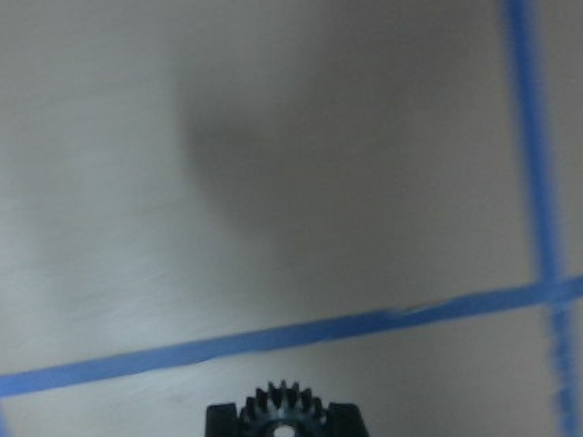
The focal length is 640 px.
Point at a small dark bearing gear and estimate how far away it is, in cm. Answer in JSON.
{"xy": [285, 422], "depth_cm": 14.7}
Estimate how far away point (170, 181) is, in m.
0.242
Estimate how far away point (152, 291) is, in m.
0.255
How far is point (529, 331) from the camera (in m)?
0.261
